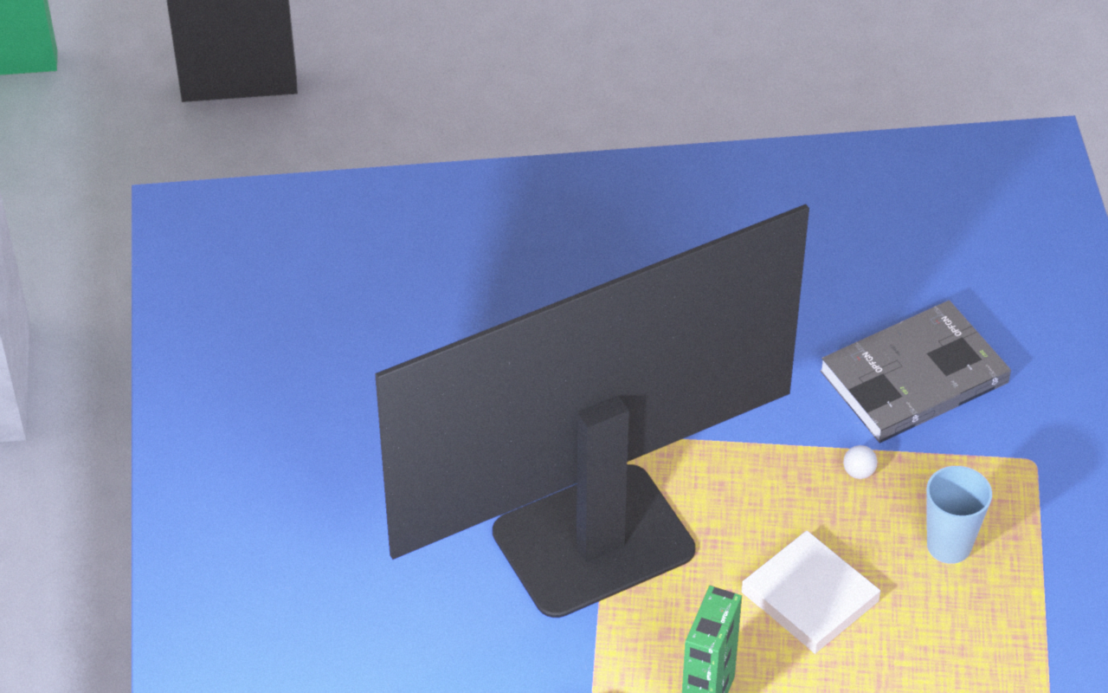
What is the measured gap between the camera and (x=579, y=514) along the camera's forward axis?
3290 mm

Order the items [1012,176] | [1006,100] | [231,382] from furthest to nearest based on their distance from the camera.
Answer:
[1006,100]
[1012,176]
[231,382]

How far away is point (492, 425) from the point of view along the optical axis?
3087 millimetres

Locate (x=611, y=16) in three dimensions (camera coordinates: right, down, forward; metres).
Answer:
(0.110, -0.631, 5.133)

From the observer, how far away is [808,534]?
10.991ft

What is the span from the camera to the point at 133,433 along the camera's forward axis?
348.7 centimetres

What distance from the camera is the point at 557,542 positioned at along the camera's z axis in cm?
336.0

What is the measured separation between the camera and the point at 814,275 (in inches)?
144.29

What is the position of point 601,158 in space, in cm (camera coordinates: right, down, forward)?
(6.7, -26.6, 380.8)

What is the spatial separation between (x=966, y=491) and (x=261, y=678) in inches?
35.35

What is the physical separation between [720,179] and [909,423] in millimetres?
505

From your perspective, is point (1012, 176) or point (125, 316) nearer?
point (1012, 176)

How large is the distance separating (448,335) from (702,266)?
24.35 inches

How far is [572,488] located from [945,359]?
1.745 feet

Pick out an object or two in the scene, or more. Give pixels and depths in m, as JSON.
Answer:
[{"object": "ball", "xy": [859, 462], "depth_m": 3.406}, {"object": "book", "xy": [915, 371], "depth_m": 3.519}]

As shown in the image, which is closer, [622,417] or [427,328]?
[622,417]

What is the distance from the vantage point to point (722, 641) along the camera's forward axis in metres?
3.069

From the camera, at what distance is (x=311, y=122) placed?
495.0cm
